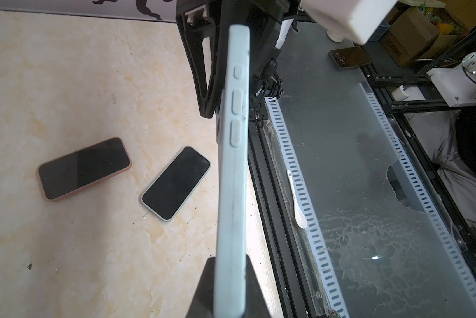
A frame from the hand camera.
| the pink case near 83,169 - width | 2.8 inches |
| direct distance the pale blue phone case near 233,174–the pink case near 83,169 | 15.8 inches |
